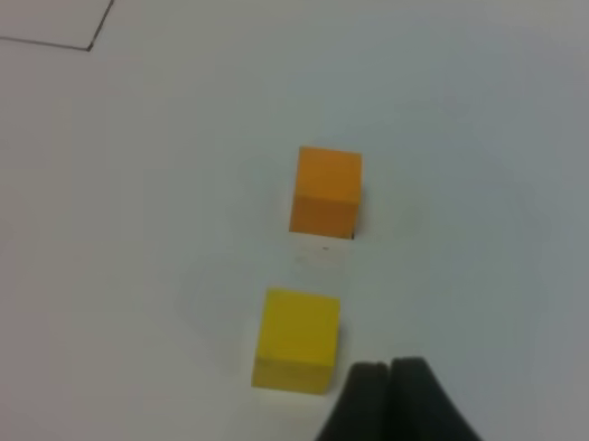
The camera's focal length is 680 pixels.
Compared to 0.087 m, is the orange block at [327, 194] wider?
No.
